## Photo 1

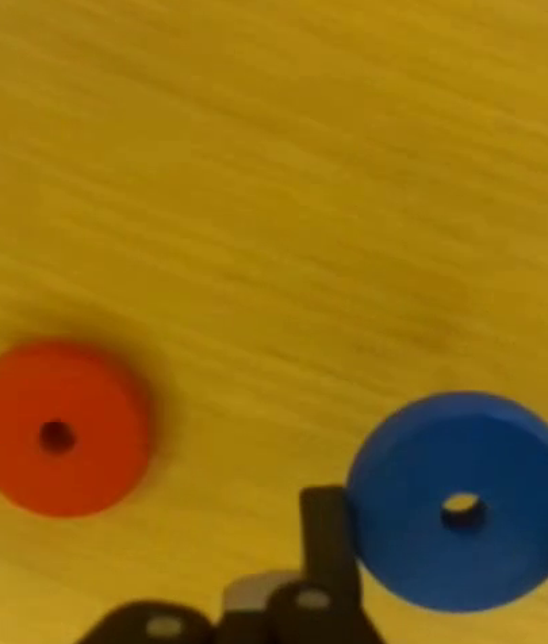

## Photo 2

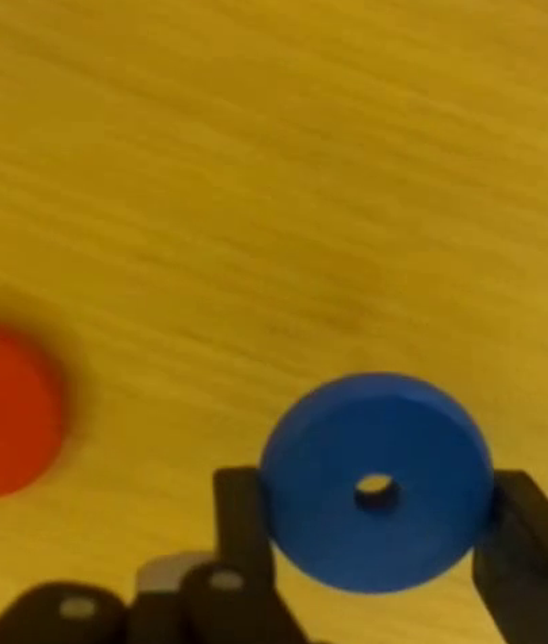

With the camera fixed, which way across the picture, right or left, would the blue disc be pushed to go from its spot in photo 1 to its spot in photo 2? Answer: left
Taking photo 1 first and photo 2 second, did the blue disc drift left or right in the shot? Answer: left
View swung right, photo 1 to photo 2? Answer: yes
